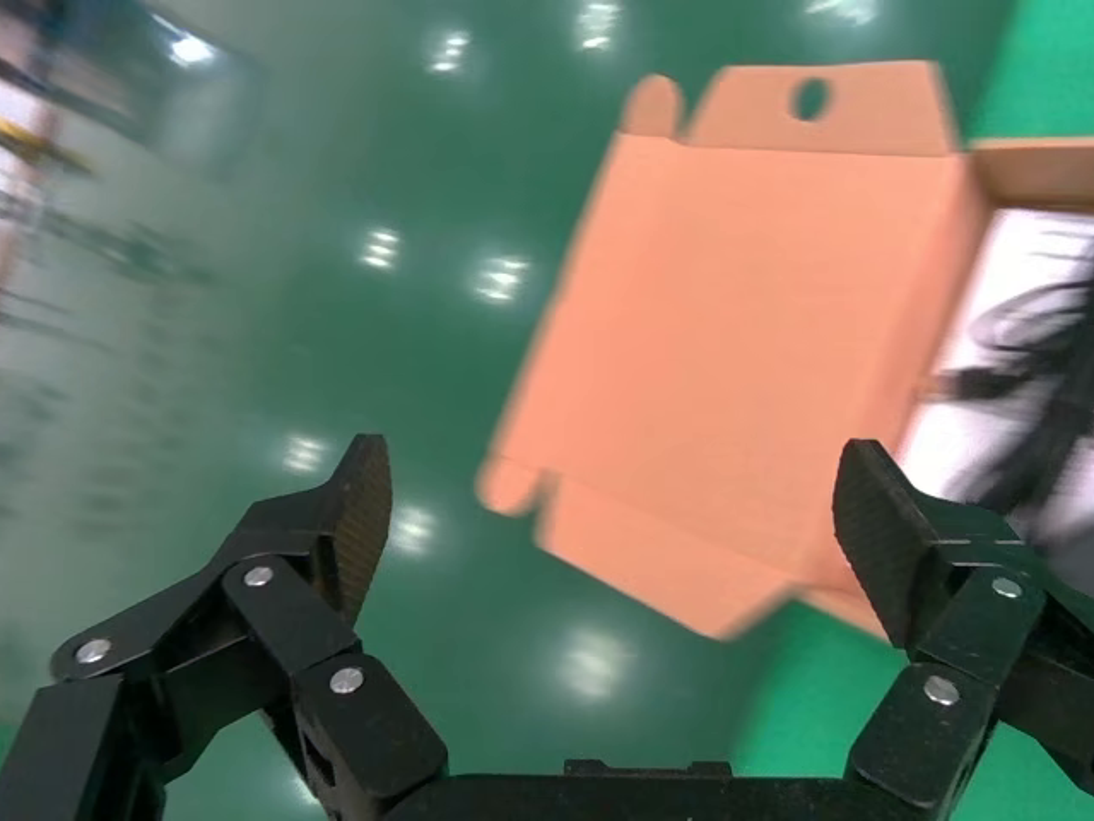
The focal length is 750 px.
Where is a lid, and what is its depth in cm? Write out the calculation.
Pixel: (732, 342)
Edge pixels: (664, 612), (807, 68)
Apparent size = sqrt((807 - 664)^2 + (612 - 68)^2) = 562 px
Physical size: about 31.6 cm
Distance = focal length * physical size / apparent size = 750 * 31.6 / 562 = 42.2 cm
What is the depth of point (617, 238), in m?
0.494
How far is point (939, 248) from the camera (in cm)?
36.1
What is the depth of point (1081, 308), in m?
0.344
